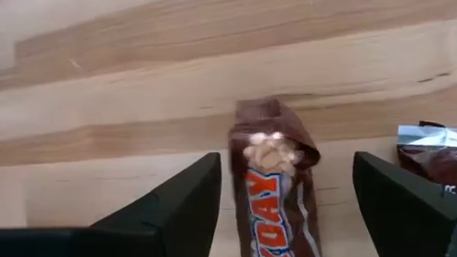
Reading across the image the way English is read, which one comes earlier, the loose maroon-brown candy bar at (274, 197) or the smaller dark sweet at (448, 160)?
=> The loose maroon-brown candy bar
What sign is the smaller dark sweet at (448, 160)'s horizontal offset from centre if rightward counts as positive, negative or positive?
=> Positive
